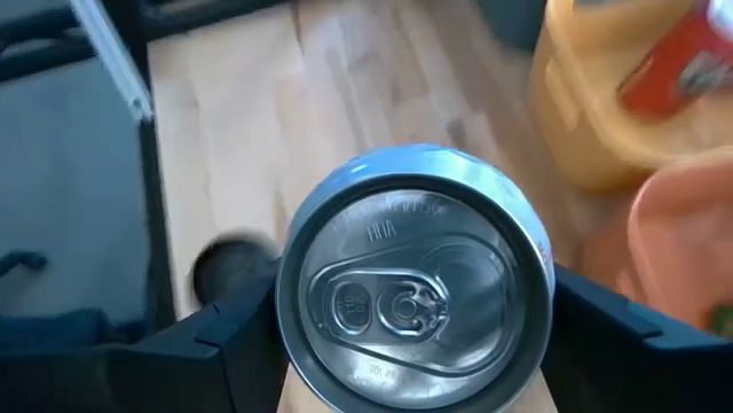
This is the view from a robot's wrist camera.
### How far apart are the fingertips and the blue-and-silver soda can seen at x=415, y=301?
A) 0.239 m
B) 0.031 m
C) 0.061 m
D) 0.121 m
B

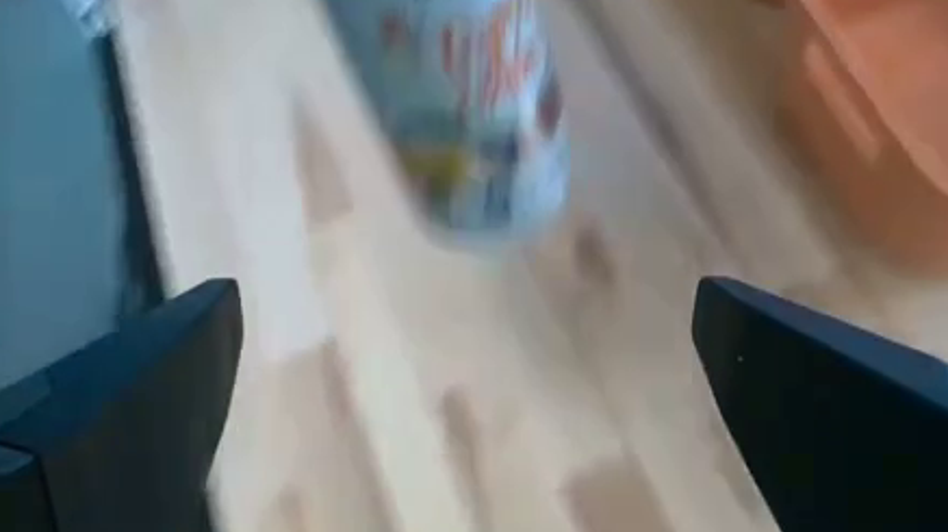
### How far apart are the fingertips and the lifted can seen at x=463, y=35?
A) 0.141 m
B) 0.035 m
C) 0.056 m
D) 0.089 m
D

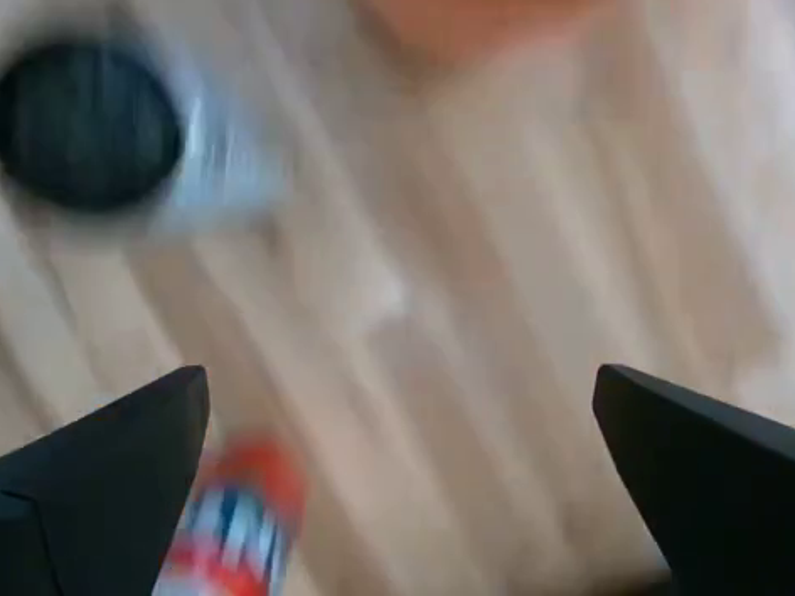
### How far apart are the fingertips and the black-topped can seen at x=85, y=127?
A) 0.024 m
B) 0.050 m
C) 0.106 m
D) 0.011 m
C

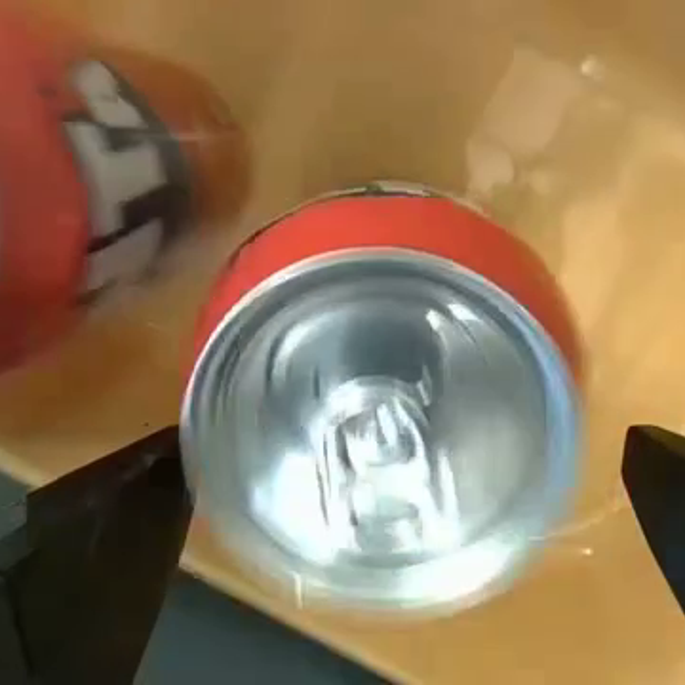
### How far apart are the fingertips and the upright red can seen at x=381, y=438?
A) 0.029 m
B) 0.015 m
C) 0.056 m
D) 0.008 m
A

